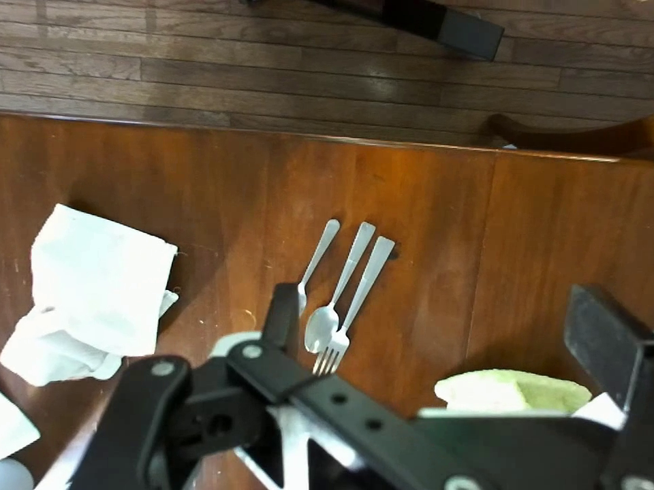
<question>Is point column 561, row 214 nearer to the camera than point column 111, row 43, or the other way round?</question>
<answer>Point column 561, row 214</answer>
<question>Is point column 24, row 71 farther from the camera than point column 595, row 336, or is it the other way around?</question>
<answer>Point column 24, row 71</answer>
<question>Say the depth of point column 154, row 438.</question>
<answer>8.9 cm</answer>
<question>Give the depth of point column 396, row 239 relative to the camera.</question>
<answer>54.6 cm</answer>
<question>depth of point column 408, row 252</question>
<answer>54.9 cm</answer>
